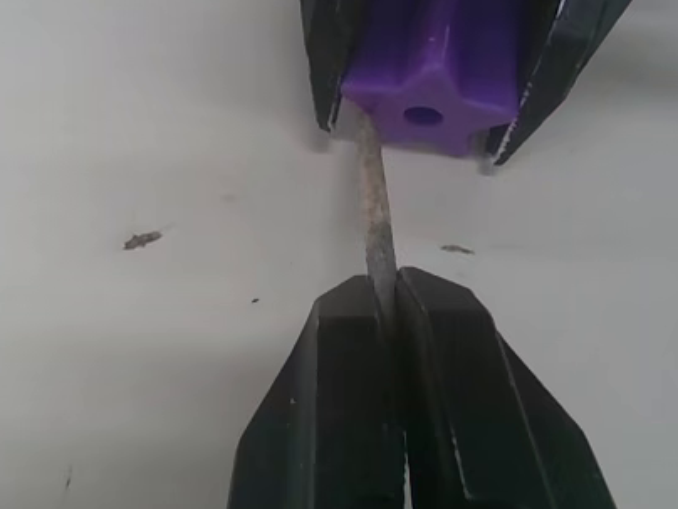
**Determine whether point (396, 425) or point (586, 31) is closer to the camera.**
That's point (396, 425).

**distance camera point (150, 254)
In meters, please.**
Looks like 0.123 meters.

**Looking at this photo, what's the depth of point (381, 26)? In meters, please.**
Maybe 0.121 meters.

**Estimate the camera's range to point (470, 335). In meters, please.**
I'd estimate 0.073 meters.

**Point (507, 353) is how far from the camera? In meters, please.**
Point (507, 353) sits about 0.072 meters away.

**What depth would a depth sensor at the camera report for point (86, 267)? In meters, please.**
About 0.122 meters.

